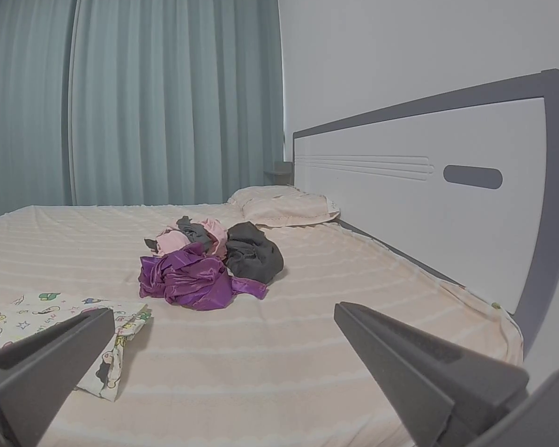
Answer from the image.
Q1. Who's farther from the camera here, pixel (252, 124) or pixel (182, 353)? Answer in JSON.
A1. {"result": "pixel (252, 124)"}

Q2. I'm trying to tell which is farther from the camera, pixel (342, 36) or pixel (212, 195). Answer in JSON.
A2. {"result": "pixel (212, 195)"}

Q3. What's the depth of pixel (345, 126) in this frame? (in inches) Round it. Answer in JSON.
A3. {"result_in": 39}

Q4. Which sits closer to the camera, pixel (297, 30) or pixel (161, 345), in this frame? Answer in JSON.
A4. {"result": "pixel (161, 345)"}

Q5. Taking depth into account, what's the distance between pixel (297, 30) and pixel (252, 124)? (in inches) Round it. Answer in JSON.
A5. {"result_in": 30}

